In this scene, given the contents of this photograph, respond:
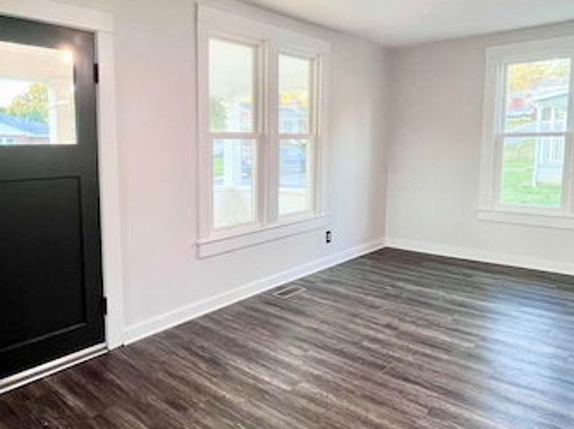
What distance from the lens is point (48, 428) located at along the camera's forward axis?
78.9 inches

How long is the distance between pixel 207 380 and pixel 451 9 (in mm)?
3568

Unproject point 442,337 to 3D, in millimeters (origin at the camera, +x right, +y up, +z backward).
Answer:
(1011, -811, -3217)

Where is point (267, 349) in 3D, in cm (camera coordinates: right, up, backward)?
(-16, -86, -291)

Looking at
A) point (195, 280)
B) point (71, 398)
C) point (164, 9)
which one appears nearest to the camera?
point (71, 398)

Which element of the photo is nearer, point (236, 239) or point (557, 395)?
point (557, 395)

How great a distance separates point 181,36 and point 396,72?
338cm

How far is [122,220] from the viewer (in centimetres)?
272

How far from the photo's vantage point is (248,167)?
3.85m

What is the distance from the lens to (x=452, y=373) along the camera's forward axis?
2.74m

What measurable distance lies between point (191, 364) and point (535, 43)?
4.52 metres

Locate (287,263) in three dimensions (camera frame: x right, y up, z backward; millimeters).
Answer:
(-39, -448, -4282)

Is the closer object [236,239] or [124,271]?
[124,271]

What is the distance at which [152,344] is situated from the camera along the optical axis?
114 inches

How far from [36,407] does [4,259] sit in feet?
2.55

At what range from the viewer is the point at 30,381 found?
7.70 feet

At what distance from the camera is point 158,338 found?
2.96 m

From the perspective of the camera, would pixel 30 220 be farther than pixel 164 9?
No

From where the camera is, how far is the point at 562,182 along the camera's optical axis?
15.8 ft

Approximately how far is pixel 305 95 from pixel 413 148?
70.9 inches

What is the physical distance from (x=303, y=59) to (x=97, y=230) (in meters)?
2.74

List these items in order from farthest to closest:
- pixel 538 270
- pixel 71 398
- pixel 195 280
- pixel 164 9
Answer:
pixel 538 270, pixel 195 280, pixel 164 9, pixel 71 398

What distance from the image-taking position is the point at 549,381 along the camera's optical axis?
8.91ft
